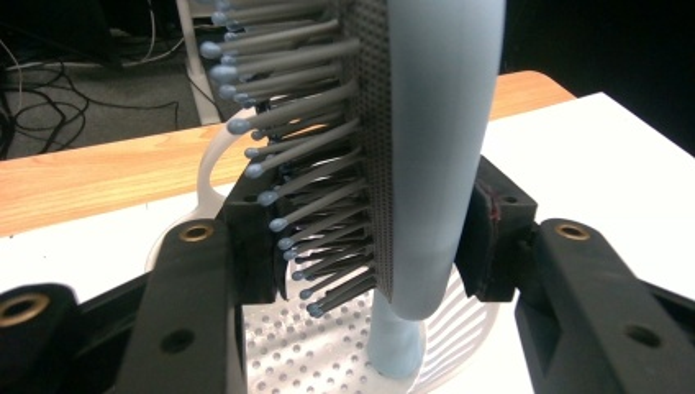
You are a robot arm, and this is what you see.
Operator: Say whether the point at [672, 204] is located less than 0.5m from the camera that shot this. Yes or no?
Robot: yes
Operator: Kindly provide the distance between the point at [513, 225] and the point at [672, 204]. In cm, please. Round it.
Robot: 37cm
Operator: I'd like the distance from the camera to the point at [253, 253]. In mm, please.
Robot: 83mm
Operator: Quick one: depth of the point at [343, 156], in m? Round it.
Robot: 0.08m
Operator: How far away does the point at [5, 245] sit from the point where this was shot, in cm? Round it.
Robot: 22cm
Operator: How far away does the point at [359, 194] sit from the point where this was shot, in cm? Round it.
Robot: 9cm
